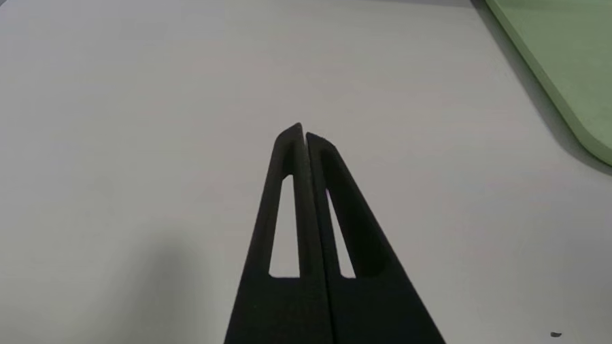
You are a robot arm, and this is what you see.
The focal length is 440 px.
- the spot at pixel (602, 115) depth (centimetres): 31.6
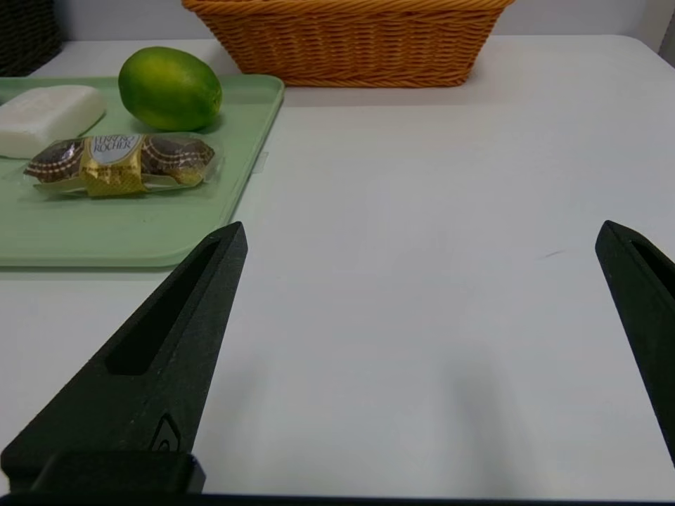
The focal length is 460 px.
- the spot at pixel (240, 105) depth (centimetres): 43.6
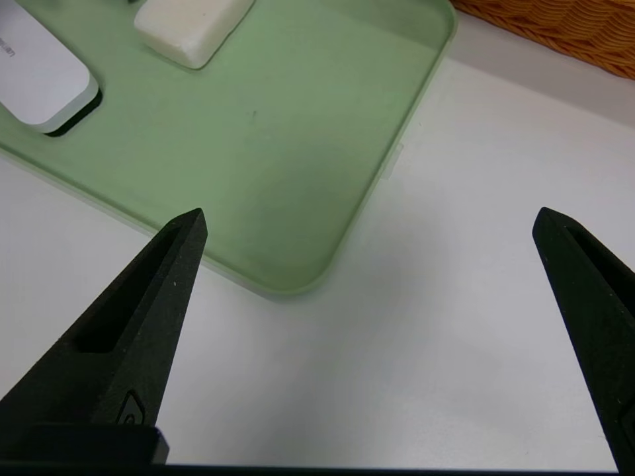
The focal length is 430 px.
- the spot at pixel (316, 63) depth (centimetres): 33.6
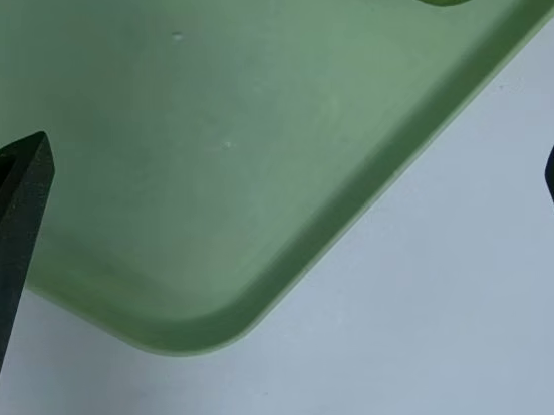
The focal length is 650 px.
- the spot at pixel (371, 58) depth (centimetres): 22.2
